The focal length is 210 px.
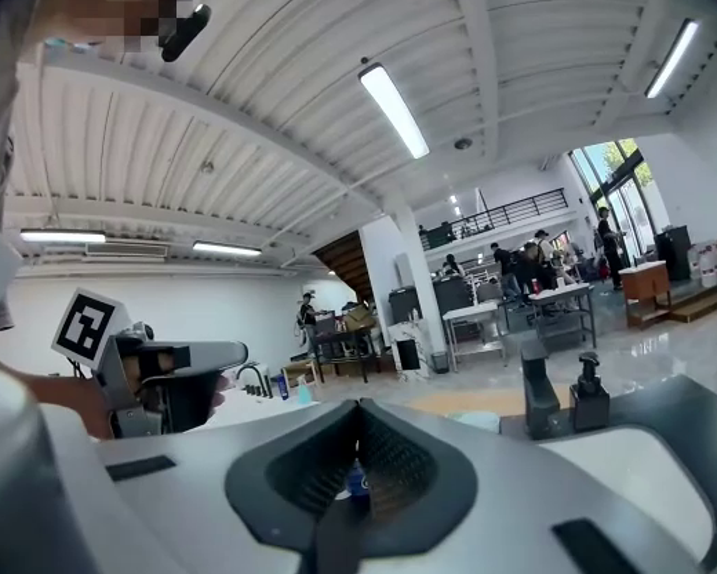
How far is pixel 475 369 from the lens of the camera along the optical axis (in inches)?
94.79

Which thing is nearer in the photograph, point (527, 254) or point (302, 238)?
point (527, 254)

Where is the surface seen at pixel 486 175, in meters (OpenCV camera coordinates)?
(1.948, -1.736, 2.716)

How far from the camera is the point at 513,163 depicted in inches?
92.88

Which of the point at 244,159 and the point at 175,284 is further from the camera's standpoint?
the point at 175,284

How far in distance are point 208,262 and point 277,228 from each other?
5.813ft

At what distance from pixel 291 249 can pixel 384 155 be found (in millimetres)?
2947

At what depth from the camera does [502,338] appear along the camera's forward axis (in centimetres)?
250.8

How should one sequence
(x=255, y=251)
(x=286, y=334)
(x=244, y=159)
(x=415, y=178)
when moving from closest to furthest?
1. (x=244, y=159)
2. (x=415, y=178)
3. (x=255, y=251)
4. (x=286, y=334)

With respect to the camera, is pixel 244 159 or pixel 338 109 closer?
pixel 338 109

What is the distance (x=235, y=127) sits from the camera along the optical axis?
1.343 m

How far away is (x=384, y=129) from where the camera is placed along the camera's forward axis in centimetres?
195.6

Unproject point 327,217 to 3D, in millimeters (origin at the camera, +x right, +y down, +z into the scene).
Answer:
(-577, -1299, 3773)

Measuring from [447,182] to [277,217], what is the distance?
274.8 centimetres

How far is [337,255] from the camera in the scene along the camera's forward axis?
4.802m

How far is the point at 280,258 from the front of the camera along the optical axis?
482.1 centimetres

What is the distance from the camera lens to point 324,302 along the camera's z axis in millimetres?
5815

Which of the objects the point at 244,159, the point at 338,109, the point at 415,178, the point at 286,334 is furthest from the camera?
the point at 286,334

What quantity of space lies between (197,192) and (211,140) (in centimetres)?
85.6

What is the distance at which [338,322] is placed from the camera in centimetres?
383.4

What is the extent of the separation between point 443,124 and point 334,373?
4261 mm

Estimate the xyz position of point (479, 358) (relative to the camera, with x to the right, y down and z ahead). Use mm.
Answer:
(1808, 1051, 2741)

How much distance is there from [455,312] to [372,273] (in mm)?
1627
